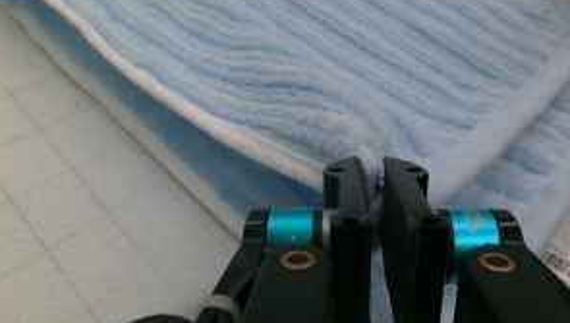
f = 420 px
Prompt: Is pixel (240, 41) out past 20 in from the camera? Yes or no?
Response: No

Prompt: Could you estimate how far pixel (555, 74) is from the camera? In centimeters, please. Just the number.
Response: 20.5

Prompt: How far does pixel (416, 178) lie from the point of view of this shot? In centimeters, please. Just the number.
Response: 9.3

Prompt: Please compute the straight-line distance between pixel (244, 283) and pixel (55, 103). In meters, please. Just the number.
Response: 0.134

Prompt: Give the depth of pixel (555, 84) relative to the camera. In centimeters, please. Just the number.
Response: 20.0

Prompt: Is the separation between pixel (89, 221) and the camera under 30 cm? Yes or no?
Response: Yes

